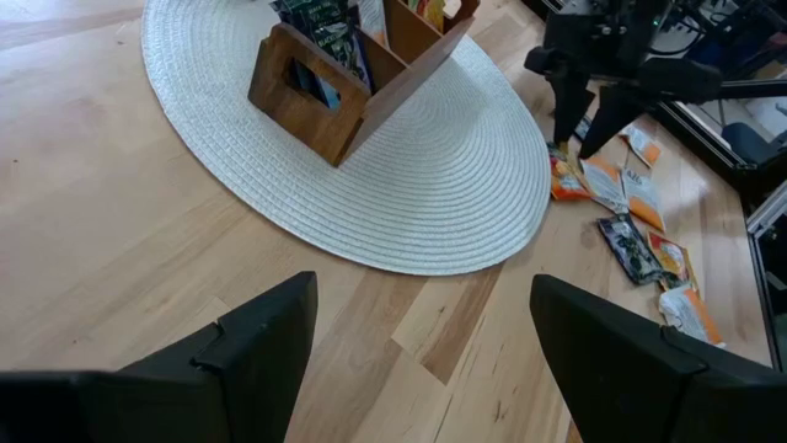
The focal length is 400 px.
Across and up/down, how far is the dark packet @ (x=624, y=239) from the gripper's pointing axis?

Right 22.3 cm, down 9.7 cm

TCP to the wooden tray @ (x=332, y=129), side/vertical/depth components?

Left 5.3 cm, up 2.5 cm, forward 17.4 cm

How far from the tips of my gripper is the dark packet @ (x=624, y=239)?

37.2 cm

